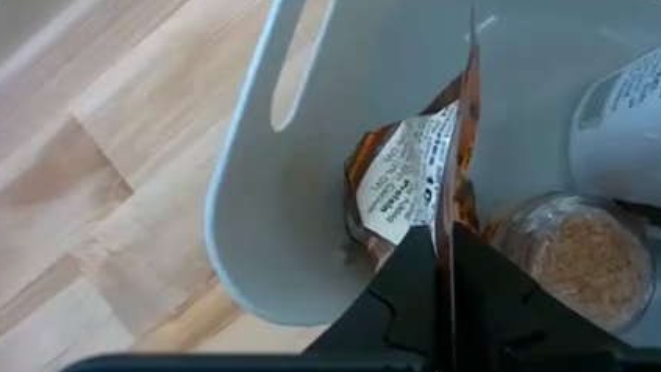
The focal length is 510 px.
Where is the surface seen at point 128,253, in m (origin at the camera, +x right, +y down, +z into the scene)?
(-0.075, 0.025, 0.200)

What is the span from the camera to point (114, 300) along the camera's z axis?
20.1 centimetres

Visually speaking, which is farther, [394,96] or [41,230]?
[41,230]

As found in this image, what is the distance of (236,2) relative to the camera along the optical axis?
192 millimetres

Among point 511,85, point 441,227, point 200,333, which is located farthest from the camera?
point 200,333

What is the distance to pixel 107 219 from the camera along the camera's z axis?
0.201 meters

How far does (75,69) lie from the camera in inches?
7.97

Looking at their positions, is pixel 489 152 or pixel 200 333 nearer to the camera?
pixel 489 152

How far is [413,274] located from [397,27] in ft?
0.403

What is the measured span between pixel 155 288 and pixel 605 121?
0.165 meters

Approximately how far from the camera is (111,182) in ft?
0.659

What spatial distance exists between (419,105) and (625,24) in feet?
0.261

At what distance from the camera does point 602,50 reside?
16.8 cm

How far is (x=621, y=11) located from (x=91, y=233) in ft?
0.695

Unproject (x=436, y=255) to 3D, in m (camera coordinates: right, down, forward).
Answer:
(0.019, 0.012, 0.089)

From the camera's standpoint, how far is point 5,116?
0.681 feet

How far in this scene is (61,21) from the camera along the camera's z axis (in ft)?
0.666
